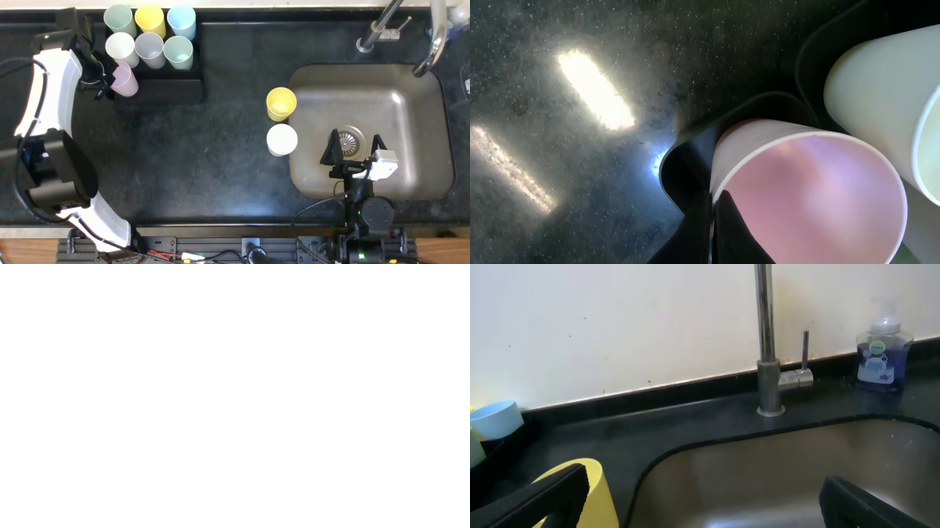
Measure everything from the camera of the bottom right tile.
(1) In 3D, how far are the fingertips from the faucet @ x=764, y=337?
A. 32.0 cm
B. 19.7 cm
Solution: A.
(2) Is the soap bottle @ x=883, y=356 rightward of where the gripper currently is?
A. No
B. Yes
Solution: B.
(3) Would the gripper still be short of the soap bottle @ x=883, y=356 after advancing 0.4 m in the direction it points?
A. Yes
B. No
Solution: B.
